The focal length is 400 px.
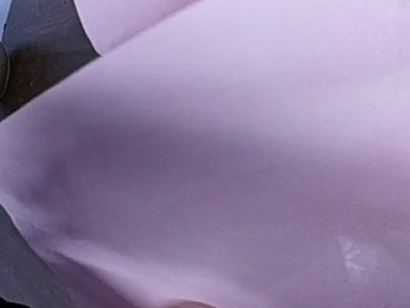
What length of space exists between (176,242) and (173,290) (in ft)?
0.066

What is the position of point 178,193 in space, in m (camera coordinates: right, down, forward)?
(-0.006, 0.008, 0.084)

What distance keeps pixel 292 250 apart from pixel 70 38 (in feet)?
1.012

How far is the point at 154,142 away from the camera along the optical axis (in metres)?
0.079

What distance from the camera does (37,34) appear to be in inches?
15.21

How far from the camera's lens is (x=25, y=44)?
408 millimetres

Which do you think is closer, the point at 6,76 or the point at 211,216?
the point at 211,216

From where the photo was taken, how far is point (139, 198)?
9.2 centimetres

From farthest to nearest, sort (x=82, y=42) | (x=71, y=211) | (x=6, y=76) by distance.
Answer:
(x=6, y=76)
(x=82, y=42)
(x=71, y=211)

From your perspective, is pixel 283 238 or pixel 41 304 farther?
pixel 41 304

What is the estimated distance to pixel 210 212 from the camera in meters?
0.083

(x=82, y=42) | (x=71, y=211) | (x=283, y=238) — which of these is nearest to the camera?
(x=283, y=238)

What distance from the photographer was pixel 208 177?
0.255ft

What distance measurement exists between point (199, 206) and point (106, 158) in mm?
25

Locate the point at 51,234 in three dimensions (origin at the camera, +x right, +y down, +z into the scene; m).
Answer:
(-0.051, 0.026, 0.126)

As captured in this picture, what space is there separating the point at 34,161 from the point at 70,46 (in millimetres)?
246

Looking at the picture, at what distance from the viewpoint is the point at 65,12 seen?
13.45 inches

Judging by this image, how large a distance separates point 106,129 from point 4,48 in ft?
1.516

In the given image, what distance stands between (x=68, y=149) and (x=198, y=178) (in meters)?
0.037

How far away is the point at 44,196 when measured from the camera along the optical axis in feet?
0.379

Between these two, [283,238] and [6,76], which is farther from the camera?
[6,76]

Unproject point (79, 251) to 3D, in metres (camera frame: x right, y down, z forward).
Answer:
(-0.040, 0.031, 0.122)

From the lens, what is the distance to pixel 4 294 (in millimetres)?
390
